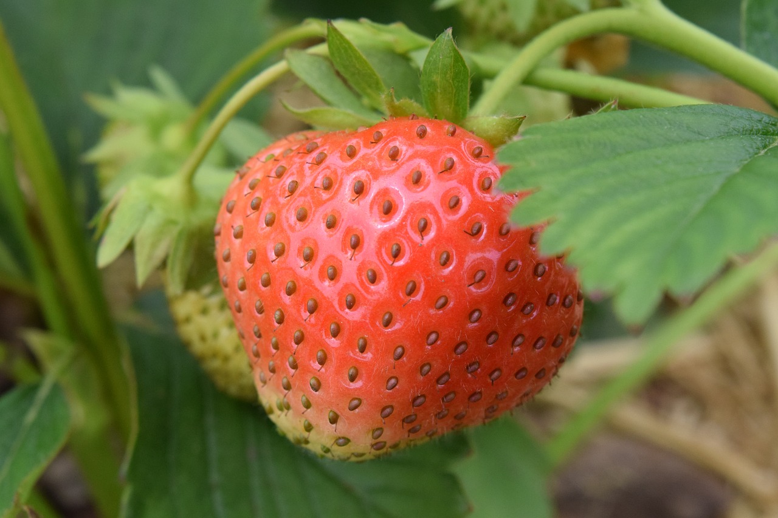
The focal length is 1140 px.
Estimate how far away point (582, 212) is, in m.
0.098
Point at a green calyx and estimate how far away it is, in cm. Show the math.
Pixel: (389, 81)
Edge pixels: (286, 60), (522, 118)
Apparent size = sqrt((522 - 286)**2 + (118 - 60)**2) = 243 px
Actual size ~ 2.6 cm
Distance from the camera = focal length * actual size / apparent size = 1140 * 2.6 / 243 = 12.2 cm
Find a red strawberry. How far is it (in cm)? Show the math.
Pixel: (389, 288)
Edge pixels: (224, 198), (554, 373)
Apparent size = sqrt((554 - 224)**2 + (373 - 198)**2) = 374 px
Actual size ~ 3.7 cm
Distance from the camera = focal length * actual size / apparent size = 1140 * 3.7 / 374 = 11.3 cm
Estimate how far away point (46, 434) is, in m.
0.154
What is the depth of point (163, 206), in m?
0.137
